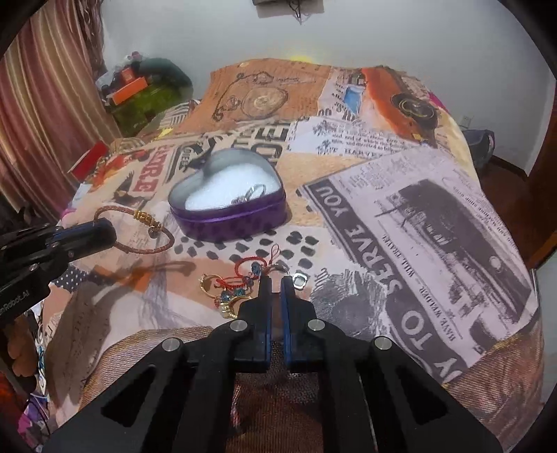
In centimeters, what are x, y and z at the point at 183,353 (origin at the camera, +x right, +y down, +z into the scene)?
(-3.1, 4.3, 6.1)

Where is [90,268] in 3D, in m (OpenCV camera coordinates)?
(-0.186, 0.038, 0.160)

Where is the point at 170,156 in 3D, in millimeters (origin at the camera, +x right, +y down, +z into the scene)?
(-163, -119, 306)

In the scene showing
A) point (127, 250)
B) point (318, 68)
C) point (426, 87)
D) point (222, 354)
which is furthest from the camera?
point (318, 68)

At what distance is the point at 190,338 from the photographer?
0.375 ft

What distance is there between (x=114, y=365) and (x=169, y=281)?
79 mm

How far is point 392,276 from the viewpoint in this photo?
13.0cm

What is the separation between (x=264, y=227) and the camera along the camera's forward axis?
0.579 ft

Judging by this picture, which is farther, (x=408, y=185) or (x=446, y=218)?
(x=408, y=185)

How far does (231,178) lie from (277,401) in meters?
0.18

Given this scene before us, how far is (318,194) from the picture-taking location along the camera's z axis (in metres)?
0.20

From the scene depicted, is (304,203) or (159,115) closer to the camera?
(304,203)

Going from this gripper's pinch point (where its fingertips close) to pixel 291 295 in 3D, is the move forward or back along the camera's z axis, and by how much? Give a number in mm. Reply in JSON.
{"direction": "back", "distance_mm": 30}

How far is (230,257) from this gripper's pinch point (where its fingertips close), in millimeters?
52

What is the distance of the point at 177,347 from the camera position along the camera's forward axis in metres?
0.06

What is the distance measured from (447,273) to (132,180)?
401 millimetres

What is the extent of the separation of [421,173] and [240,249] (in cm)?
21.1

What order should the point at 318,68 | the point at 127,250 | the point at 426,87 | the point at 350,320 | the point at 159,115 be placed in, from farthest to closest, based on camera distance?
the point at 159,115 → the point at 318,68 → the point at 426,87 → the point at 127,250 → the point at 350,320

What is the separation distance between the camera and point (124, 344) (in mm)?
101

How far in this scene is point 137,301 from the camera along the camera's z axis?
0.434 feet

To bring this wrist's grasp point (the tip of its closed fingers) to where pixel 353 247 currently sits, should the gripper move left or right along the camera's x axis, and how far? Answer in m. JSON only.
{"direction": "right", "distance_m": 0.059}

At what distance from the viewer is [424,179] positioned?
0.19 m

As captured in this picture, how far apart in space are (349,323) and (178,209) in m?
0.15

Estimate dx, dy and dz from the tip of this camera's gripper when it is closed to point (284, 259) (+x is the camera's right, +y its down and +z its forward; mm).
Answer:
(8, -15, 26)

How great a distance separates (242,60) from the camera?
114.2 centimetres

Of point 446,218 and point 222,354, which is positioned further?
point 446,218

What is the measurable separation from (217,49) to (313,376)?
1.74m
